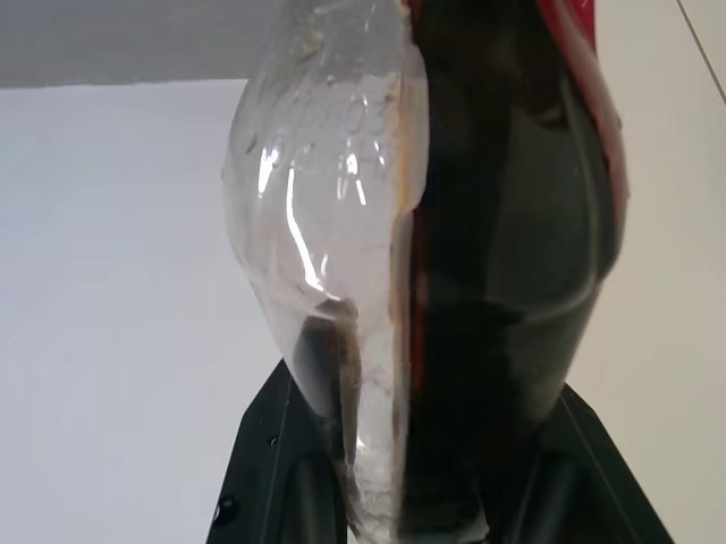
- the spot at pixel column 583, row 485 depth: 6.3 centimeters
- the spot at pixel column 310, row 432 camera distance: 6.6 centimeters
- the spot at pixel column 261, row 421 observed depth: 6.8 centimeters
- the spot at pixel column 461, row 511 distance from viewpoint: 6.6 centimeters
- the spot at pixel column 495, row 492 depth from viewpoint: 6.7 centimeters
- direct distance the spot at pixel column 587, row 491–the spot at pixel column 461, row 511: 1.8 centimeters
